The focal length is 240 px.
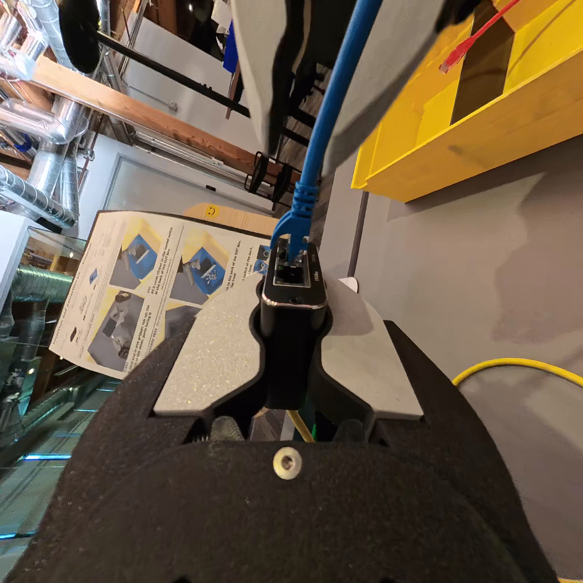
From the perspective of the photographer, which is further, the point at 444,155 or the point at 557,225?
the point at 444,155

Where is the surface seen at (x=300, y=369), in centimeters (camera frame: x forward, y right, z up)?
(9.2, 0.3, -2.9)

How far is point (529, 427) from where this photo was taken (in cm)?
21.3

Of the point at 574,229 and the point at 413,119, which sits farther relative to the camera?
the point at 413,119

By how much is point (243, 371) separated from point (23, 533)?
15.931 ft

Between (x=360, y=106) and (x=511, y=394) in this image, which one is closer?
(x=360, y=106)

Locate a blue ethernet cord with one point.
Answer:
[328, 104]

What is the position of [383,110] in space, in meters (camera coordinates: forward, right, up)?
(0.094, 0.035, 0.069)

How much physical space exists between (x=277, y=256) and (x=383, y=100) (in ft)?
0.227

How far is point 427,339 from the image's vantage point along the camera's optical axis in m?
0.321

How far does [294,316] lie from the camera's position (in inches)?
3.07

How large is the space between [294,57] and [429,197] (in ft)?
1.153

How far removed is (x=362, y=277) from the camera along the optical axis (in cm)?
47.5

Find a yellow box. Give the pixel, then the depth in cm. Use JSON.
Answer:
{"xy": [473, 142], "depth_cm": 25.6}

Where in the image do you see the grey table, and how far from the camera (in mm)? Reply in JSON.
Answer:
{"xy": [473, 268], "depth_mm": 290}

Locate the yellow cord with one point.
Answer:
(517, 363)

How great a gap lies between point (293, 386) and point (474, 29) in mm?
439

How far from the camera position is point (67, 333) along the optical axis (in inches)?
17.54

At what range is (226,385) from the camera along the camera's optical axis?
0.068 m

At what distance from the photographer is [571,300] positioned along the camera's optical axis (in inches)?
8.25

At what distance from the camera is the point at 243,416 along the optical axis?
0.073 metres

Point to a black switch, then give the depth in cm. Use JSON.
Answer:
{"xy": [293, 318], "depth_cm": 7.9}
